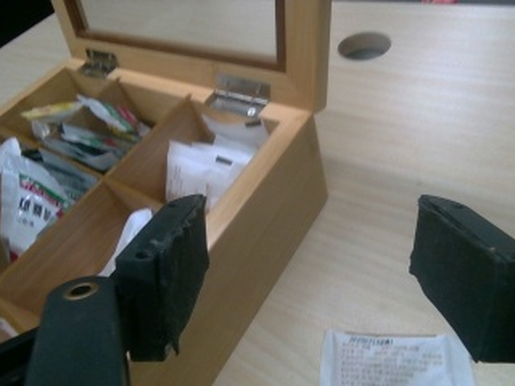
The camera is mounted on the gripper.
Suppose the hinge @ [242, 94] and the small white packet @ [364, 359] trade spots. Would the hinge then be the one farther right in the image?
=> Yes.
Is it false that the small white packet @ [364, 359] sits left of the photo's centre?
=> Yes.
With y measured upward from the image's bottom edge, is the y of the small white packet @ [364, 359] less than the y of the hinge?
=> Yes.
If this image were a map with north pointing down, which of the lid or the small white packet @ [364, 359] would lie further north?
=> The small white packet.
